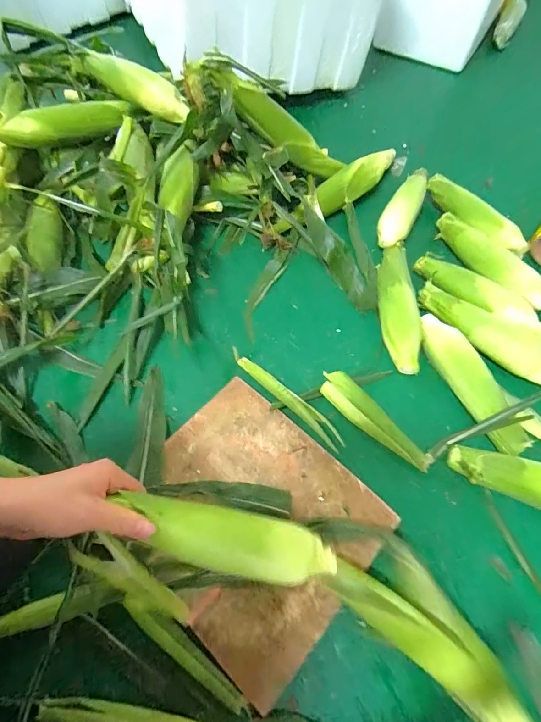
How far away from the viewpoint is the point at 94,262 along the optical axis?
630 mm

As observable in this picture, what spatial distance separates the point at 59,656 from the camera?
0.40 meters

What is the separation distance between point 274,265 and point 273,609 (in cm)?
51.3

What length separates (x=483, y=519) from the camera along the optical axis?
472 mm

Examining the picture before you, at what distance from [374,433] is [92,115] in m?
0.71

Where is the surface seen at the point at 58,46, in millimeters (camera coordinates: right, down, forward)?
(-368, -547, 631)

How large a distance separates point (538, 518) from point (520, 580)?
0.08 meters

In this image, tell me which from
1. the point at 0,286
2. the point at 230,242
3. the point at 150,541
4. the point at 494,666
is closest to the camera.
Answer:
the point at 150,541

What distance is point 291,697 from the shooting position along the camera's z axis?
398mm

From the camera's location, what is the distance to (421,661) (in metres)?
0.39

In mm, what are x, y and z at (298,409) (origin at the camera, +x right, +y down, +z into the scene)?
(40, 68, 514)

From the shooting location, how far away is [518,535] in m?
0.46

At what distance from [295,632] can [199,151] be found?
71.0 centimetres

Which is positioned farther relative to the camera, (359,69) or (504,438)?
(359,69)

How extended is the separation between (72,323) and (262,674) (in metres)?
0.54

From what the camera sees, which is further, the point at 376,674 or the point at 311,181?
the point at 311,181

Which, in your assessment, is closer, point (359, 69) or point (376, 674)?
point (376, 674)

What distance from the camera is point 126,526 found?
31.1 centimetres

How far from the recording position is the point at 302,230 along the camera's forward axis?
0.66 m

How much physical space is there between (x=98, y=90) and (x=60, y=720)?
0.93 metres

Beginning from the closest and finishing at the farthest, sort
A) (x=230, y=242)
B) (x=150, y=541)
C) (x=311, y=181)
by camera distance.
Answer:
(x=150, y=541), (x=230, y=242), (x=311, y=181)

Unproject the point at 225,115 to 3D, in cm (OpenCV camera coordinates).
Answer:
(-6.5, -35.8, 52.8)

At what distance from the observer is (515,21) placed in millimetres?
995
